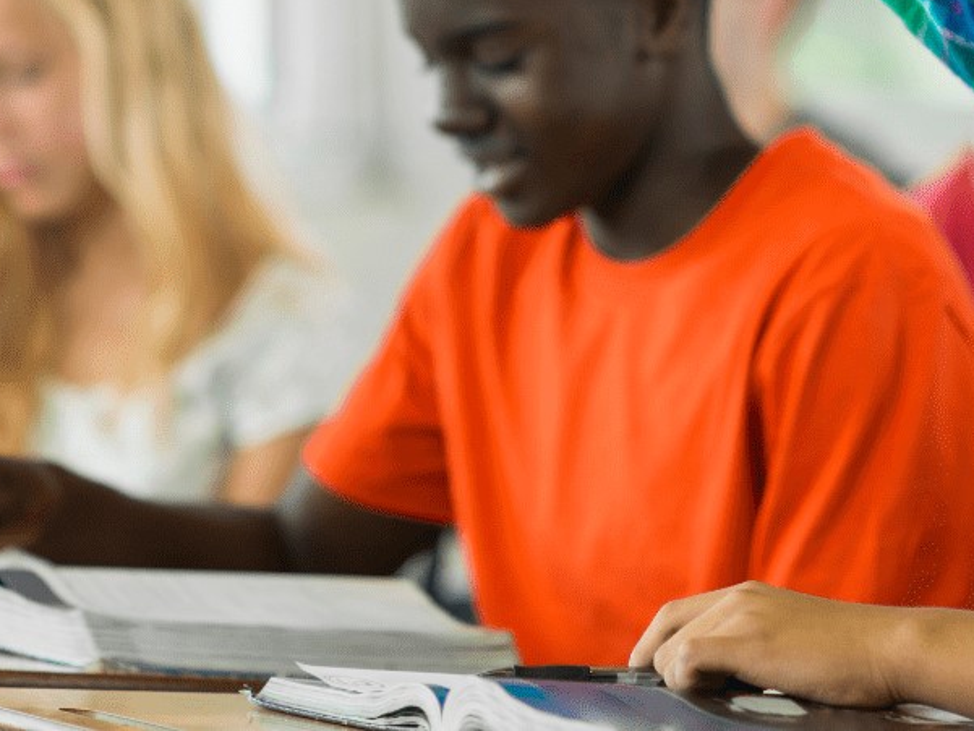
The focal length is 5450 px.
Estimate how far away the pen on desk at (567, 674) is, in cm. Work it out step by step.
Endpoints: (490, 673), (663, 681)
Real size ~ 8.3 cm
Size in pixels = sqrt((663 - 490)**2 + (681 - 673)**2) = 173 px
Depth = focal length * real size / size in pixels = 5450 * 8.3 / 173 = 261.5 cm
